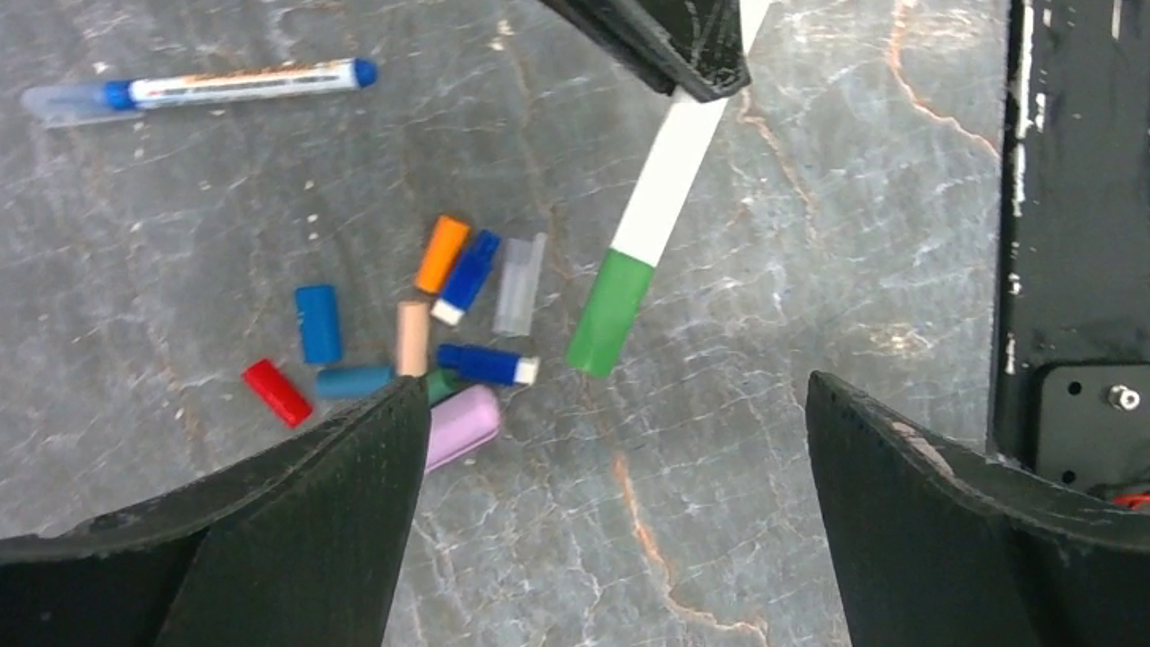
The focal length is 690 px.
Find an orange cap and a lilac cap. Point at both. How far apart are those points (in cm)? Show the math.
Orange cap: pixel (453, 231), depth ≈ 27.6 cm
Lilac cap: pixel (467, 415), depth ≈ 27.4 cm
Offset in the image plane ≈ 7.4 cm
Depth offset = 27.6 − 27.4 = 0.2 cm
Straight-line distance = √(offset in the image plane² + depth offset²) = √(7.4² + 0.2²) = 7.4 cm
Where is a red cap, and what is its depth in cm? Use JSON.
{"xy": [261, 375], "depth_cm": 28.0}
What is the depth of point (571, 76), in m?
0.278
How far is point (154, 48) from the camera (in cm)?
27.1
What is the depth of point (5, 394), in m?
0.285
